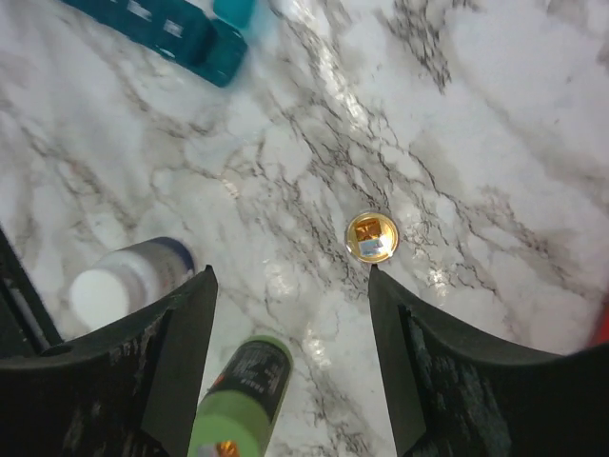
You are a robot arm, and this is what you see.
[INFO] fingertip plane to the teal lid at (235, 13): 19 centimeters
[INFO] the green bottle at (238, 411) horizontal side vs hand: Left
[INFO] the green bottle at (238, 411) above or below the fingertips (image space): Below
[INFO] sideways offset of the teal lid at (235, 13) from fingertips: Left by 4 centimeters
